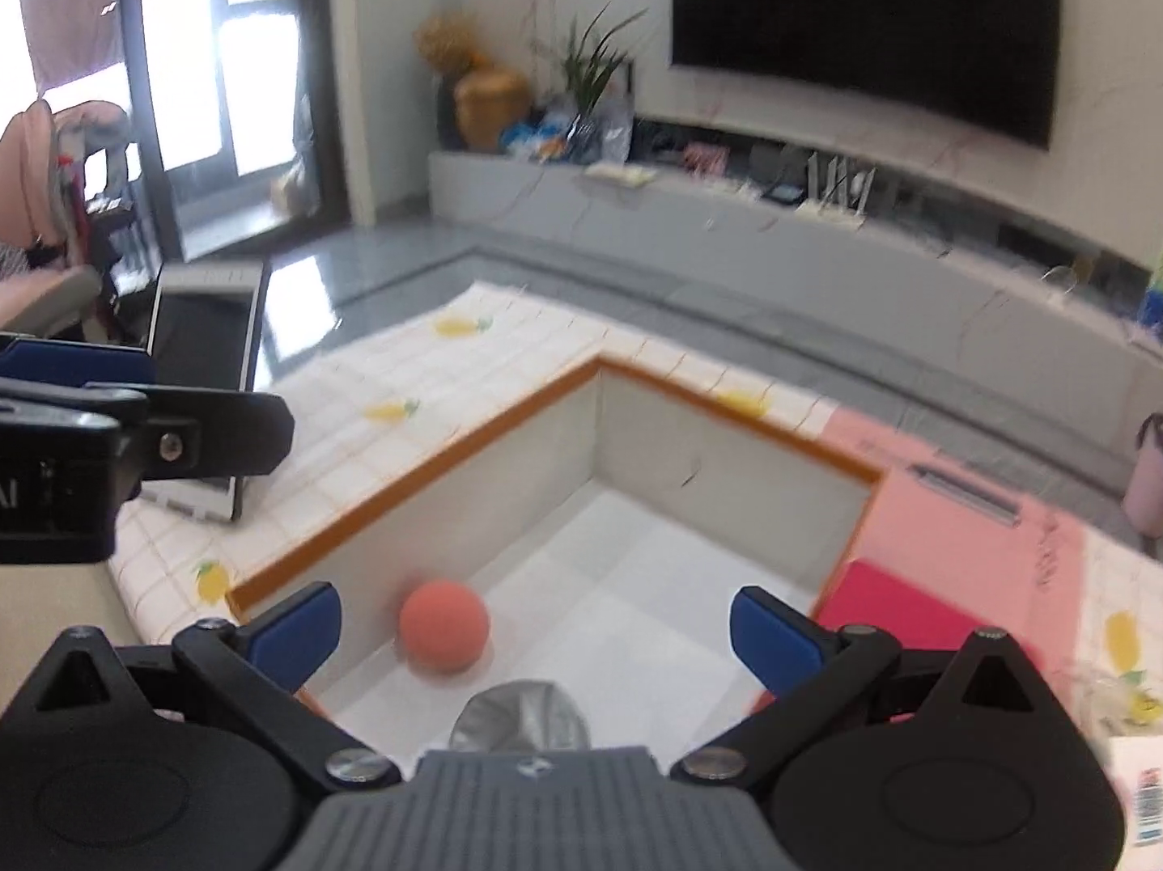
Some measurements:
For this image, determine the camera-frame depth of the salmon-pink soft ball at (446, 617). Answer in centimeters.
Close to 32.2 centimeters.

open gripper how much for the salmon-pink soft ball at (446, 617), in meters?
Something like 0.050 meters.

